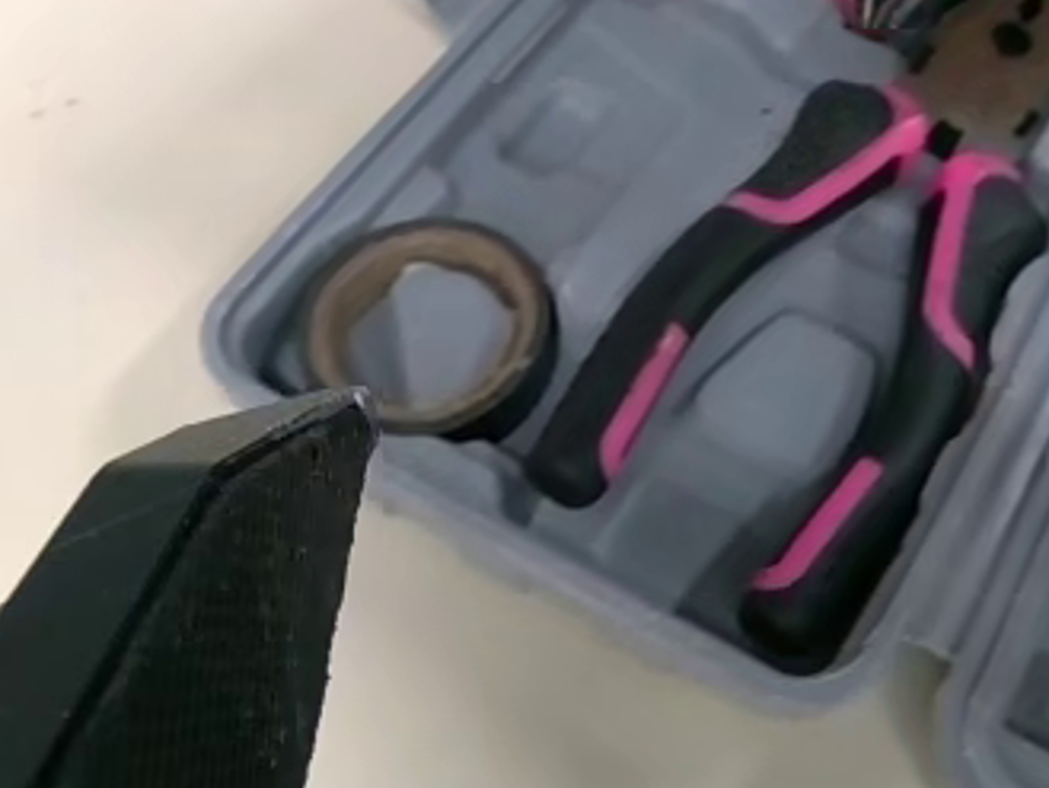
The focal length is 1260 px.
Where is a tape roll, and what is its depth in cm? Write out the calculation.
Location: (358, 279)
Edges: (301, 330), (556, 330)
Span in the image = 556 - 301 = 255 px
Real span ~ 4.2 cm
Depth = focal length * real span / span in the image = 1260 * 4.2 / 255 = 20.8 cm
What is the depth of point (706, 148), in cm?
23.8
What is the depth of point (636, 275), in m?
0.222
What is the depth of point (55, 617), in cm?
6.3
